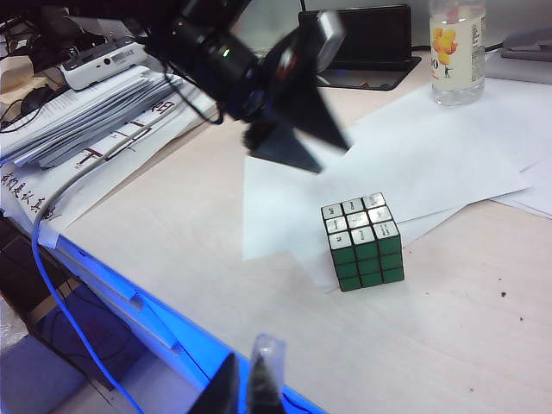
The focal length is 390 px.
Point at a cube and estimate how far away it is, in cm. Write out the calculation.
Position in the image: (363, 235)
Edge pixels: (354, 199), (375, 286)
Span in pixels = √((375 - 354)² + (286 - 199)²) = 89 px
Real span ≈ 7.9 cm
Depth = focal length · real span / span in pixels = 390 · 7.9 / 89 = 34.6 cm
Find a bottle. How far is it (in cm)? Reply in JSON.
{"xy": [457, 21], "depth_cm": 47.1}
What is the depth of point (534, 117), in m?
0.466
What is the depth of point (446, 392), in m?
0.273
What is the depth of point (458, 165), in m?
0.441
